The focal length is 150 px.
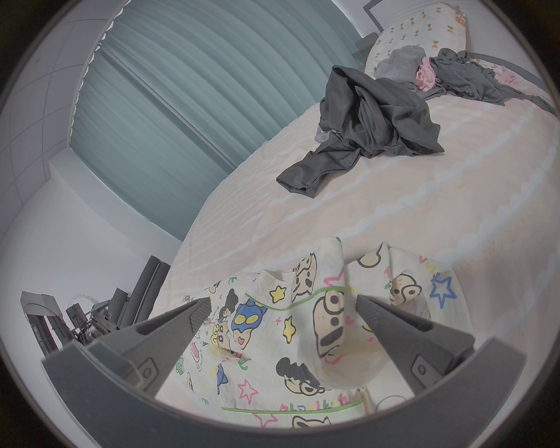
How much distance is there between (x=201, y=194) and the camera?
5.526ft

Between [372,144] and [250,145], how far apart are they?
1350mm

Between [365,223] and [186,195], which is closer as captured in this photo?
[365,223]

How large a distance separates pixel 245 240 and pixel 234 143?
129.6cm

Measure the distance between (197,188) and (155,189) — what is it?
61.8 centimetres

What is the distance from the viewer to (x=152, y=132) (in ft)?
3.625

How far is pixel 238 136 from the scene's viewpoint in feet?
4.099

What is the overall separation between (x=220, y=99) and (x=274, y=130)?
551 mm

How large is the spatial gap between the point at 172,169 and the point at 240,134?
0.900 metres

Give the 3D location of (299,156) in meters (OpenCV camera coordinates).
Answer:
(0.054, -0.189, 0.400)

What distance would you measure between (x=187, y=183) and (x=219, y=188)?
706 mm

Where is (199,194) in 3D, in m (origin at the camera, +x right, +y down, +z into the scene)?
(-0.970, -0.364, 1.679)

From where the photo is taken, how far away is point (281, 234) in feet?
0.839

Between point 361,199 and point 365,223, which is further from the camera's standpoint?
point 361,199

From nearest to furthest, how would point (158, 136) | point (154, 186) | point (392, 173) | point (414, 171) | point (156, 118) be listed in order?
point (414, 171) → point (392, 173) → point (156, 118) → point (158, 136) → point (154, 186)

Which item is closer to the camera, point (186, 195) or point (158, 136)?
point (158, 136)

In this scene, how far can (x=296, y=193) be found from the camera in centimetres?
30.4

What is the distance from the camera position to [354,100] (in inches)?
6.79

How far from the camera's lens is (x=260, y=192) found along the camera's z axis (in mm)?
455

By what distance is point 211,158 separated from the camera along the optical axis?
1.377 meters

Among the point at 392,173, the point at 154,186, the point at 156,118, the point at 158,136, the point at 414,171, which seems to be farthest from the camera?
the point at 154,186

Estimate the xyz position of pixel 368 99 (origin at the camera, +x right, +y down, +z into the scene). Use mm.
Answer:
(122, -173, 153)

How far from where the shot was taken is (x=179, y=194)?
65.62 inches
